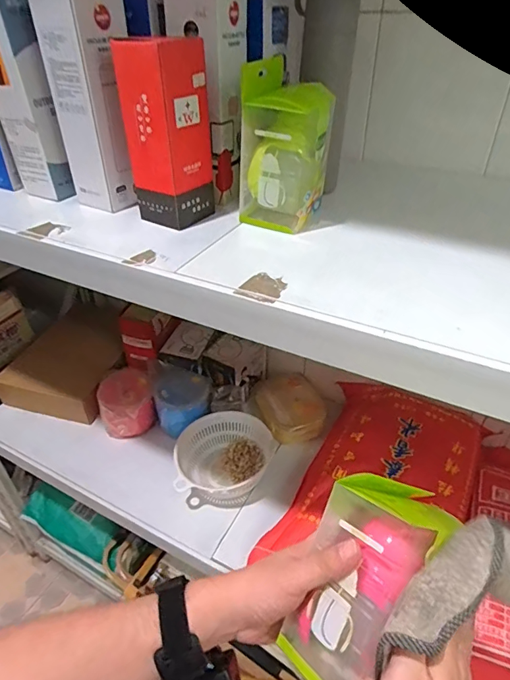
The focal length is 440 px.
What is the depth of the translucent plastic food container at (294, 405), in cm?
105.2
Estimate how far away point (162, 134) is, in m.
0.483
